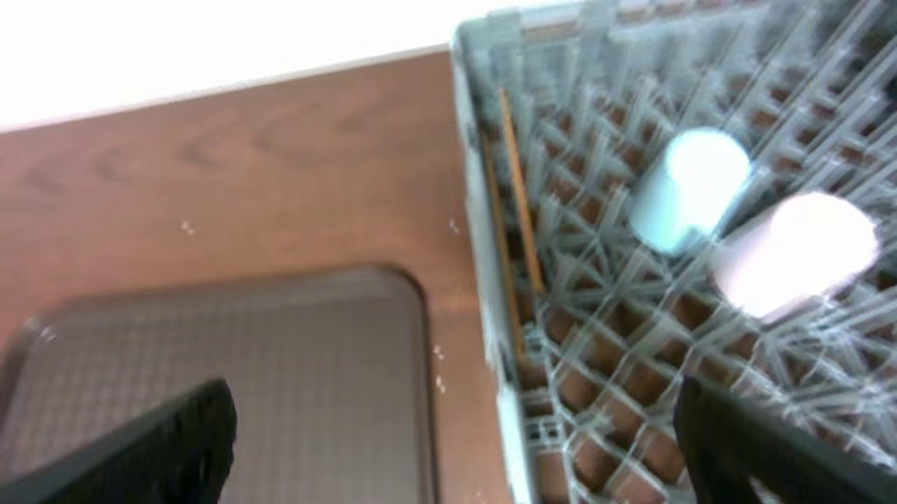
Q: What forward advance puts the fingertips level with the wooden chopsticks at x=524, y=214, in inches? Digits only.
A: 13.0
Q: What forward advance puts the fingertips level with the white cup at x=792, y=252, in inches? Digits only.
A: 7.8
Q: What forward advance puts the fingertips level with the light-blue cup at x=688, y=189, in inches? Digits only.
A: 9.5
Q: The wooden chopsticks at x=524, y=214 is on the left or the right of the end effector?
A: right
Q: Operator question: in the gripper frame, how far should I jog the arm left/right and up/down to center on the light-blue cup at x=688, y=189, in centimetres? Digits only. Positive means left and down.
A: [-17.3, 2.4]
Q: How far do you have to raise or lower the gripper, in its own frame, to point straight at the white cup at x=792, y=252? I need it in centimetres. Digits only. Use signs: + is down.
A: 5.3
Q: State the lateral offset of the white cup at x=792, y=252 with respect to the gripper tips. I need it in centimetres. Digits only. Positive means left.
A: -22.6
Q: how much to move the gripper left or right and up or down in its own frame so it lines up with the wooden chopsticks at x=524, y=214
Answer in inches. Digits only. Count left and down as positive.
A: [-2.9, 3.0]
